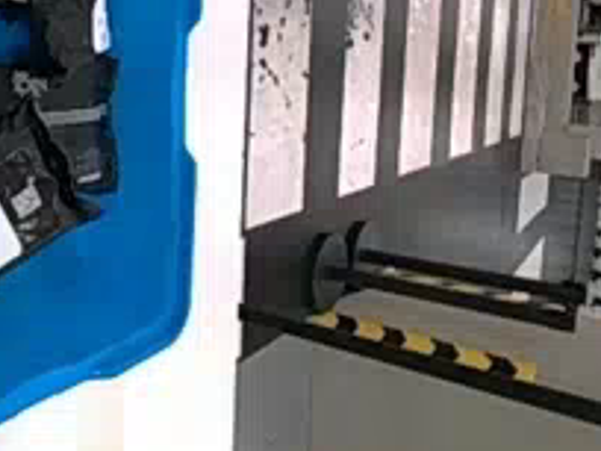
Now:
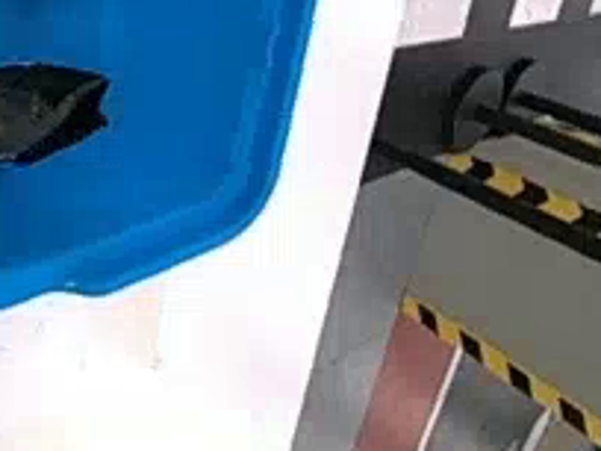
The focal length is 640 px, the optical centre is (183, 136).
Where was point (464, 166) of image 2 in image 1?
[332, 323]
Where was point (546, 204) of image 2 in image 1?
[406, 343]
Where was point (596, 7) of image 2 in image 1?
[402, 169]
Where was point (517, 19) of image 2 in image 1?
[343, 188]
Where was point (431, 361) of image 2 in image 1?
out of view
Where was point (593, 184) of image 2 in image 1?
[439, 318]
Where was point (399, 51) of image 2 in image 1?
[251, 232]
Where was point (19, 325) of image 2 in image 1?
[35, 444]
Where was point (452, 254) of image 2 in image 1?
[341, 411]
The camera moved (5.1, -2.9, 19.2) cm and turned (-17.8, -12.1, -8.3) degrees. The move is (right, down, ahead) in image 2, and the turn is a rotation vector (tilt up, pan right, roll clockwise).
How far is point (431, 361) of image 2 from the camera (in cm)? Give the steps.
In image 1: out of view, so can't triangulate
Depth ≈ 319.8 cm
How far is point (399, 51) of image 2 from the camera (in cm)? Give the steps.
In image 1: (251, 232)
Lens distortion: small
Corrected for the turn = (251, 232) rotated by (17.8, 12.1, 8.3) degrees = (393, 51)
Parallax in x = 393 - 399 = -6 px, too small to triangulate
Depth ≈ 185.7 cm
